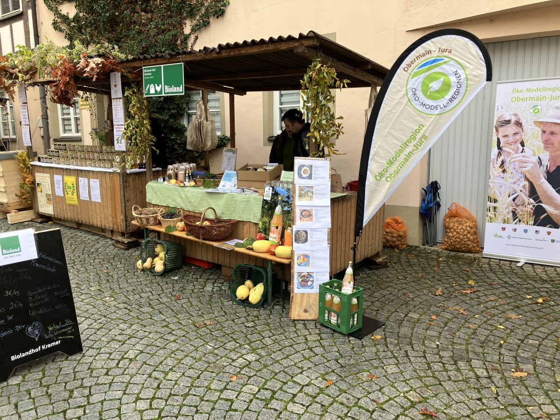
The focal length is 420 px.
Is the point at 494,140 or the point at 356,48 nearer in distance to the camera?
the point at 494,140

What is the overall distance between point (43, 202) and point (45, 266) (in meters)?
5.58

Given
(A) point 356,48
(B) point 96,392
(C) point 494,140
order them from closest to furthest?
(B) point 96,392, (C) point 494,140, (A) point 356,48

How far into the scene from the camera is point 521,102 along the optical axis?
5805 mm

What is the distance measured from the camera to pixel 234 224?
5.05m

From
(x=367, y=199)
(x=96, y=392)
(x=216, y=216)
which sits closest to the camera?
(x=96, y=392)

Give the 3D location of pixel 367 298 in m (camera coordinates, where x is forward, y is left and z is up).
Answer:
(4.77, -0.99, -1.00)

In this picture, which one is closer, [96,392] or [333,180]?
[96,392]

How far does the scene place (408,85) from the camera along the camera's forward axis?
144 inches

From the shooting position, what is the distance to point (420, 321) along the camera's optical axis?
419cm

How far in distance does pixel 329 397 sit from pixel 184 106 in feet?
28.3

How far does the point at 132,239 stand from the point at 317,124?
3.89m

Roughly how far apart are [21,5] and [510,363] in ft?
51.0

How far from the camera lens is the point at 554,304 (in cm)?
459

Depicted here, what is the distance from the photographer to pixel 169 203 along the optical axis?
603 centimetres

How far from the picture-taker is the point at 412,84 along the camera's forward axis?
12.0ft

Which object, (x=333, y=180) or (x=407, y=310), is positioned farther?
(x=333, y=180)

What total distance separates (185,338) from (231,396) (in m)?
0.99

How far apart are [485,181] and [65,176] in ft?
23.3

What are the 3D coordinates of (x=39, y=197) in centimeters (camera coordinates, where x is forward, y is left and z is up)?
(834, 473, 25)

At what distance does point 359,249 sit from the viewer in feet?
17.9

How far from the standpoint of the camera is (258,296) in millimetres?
4477

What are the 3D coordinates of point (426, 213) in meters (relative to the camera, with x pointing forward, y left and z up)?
(6.87, -2.37, -0.05)
